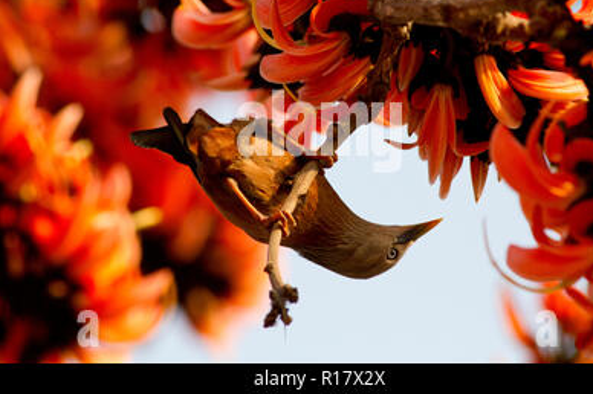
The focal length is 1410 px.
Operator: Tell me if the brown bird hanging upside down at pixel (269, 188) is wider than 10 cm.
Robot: no
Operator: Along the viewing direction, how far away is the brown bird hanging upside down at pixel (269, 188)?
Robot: 80.4 cm
